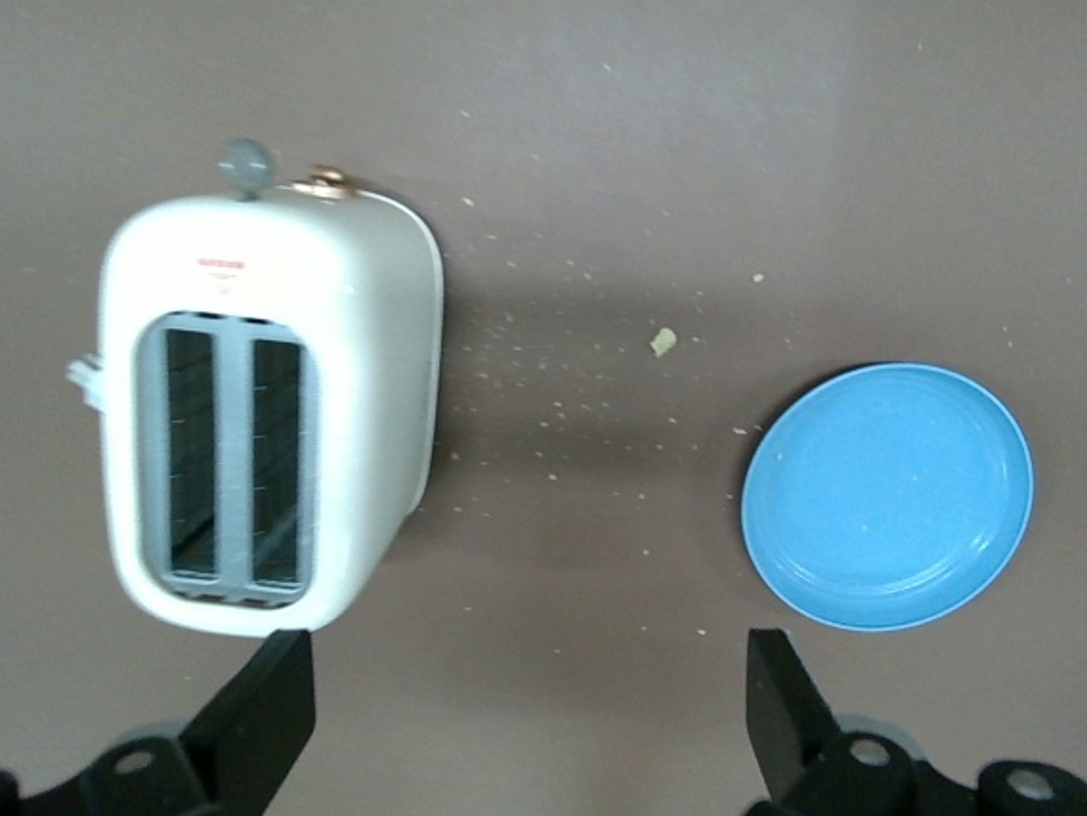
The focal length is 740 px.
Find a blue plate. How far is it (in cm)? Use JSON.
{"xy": [889, 486], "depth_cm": 51.8}
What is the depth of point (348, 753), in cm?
58.5
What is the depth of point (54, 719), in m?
0.580
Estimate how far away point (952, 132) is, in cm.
46.4
